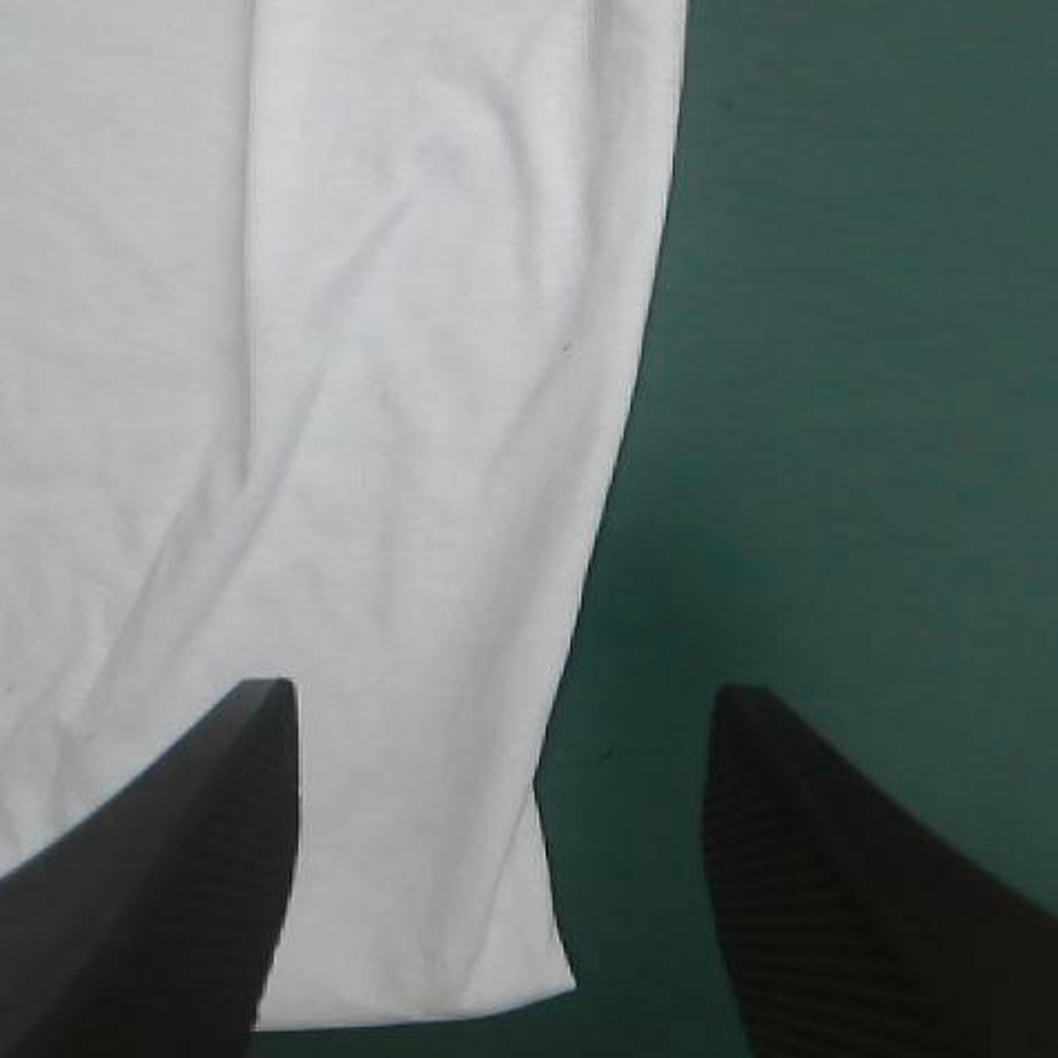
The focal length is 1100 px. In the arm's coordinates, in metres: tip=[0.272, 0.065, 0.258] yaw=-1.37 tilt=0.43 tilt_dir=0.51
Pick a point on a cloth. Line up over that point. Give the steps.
Cloth: pixel (212, 312)
Where the gripper would land: (584, 623)
Offset right in the picture ≈ -0.106 m
Offset up in the picture ≈ 0.085 m
Picture right, in the arm's axes = (cos(yaw), sin(yaw)) = (cos(-1.37), sin(-1.37)) = (0.199, -0.980)
Picture up, in the arm's axes = (-sin(yaw), cos(yaw)) = (0.980, 0.199)
Move = offset right × picture right + offset up × picture up = -0.106 × (0.199, -0.980) + 0.085 × (0.980, 0.199) = (0.062, 0.121) m
New position = tip + move = (0.272, 0.065) + (0.062, 0.121) = (0.334, 0.186) m
Length of the move = √(0.062² + 0.121²) = 0.136 m
Lined up to begin with (within 0.02 m)? 0.136 ≥ 0.02, so no
